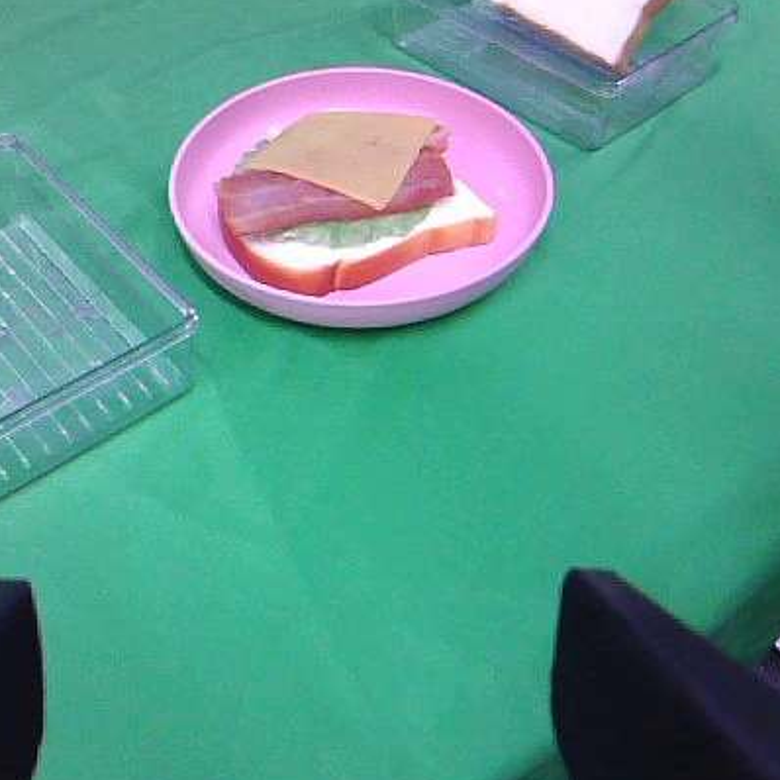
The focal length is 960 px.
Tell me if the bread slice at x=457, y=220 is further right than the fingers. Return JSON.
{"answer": true}
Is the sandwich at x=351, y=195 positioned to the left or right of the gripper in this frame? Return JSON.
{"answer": "right"}
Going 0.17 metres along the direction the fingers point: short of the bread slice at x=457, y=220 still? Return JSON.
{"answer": true}
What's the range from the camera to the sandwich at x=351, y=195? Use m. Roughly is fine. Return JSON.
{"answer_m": 0.52}
